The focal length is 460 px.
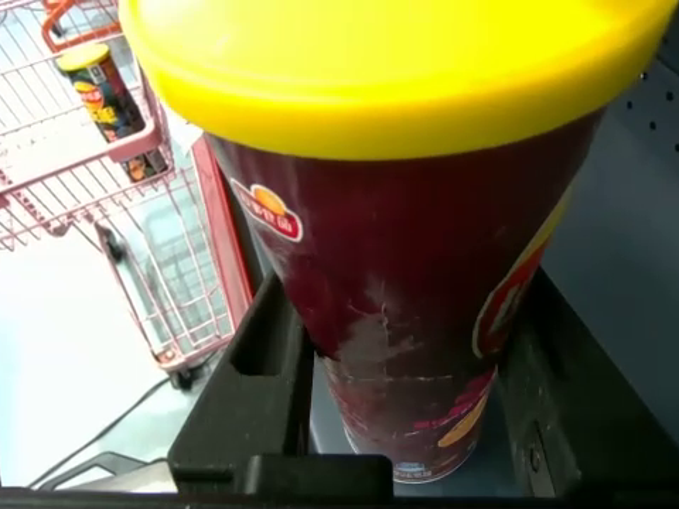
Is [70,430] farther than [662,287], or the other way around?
[70,430]

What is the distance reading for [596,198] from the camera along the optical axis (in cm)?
29.8

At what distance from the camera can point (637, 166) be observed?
1.028 feet

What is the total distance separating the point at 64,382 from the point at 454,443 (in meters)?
1.393

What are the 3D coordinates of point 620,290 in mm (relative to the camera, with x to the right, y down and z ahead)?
(161, 21, 259)

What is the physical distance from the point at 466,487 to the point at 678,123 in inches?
10.62

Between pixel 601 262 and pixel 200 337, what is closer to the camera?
pixel 601 262

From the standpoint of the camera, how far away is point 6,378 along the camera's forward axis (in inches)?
51.01

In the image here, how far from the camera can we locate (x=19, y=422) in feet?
4.015

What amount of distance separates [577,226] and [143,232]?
56.37 inches

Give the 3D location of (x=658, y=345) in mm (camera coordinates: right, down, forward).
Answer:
(169, 48, 239)

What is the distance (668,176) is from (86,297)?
1.470 meters

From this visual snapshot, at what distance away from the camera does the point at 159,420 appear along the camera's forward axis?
1194 millimetres

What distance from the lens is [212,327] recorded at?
4.167 ft

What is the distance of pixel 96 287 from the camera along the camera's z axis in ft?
4.657

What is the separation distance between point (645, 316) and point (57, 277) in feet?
5.201

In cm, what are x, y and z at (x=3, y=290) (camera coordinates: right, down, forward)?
(-101.3, 10.9, 146.3)

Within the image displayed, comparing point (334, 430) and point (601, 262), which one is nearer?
point (334, 430)

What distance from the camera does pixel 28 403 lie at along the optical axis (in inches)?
49.19

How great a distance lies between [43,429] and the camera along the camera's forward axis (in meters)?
1.207

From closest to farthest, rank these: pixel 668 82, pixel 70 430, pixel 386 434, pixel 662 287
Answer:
1. pixel 386 434
2. pixel 662 287
3. pixel 668 82
4. pixel 70 430

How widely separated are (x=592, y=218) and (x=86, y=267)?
1501 millimetres

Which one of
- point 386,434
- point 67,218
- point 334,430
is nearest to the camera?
point 386,434
